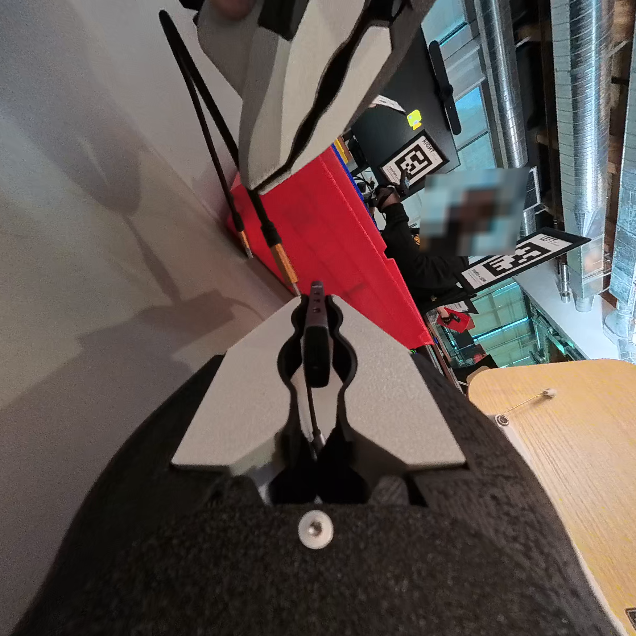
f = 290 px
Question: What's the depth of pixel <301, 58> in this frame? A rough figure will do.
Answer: about 11 cm

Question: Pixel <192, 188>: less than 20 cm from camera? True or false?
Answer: false

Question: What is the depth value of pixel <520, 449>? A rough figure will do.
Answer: about 28 cm

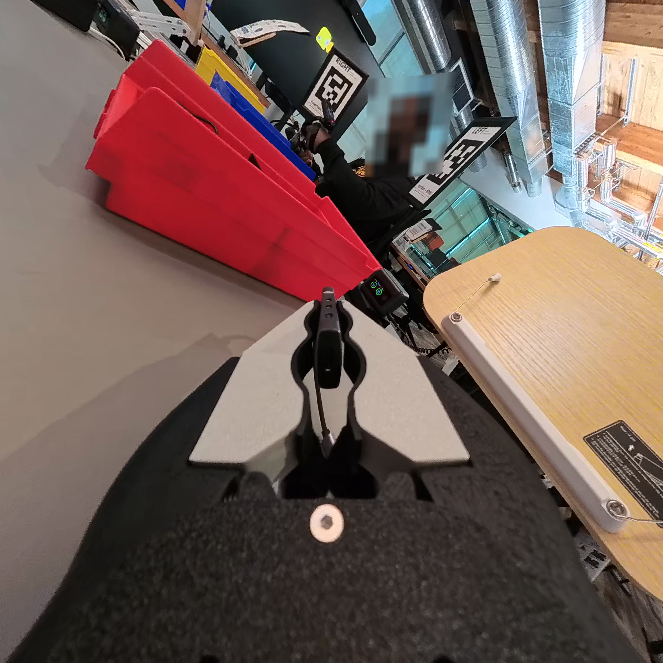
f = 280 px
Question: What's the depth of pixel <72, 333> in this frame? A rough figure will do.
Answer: about 15 cm

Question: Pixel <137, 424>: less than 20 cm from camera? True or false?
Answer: true

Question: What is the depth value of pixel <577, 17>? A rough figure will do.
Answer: about 225 cm

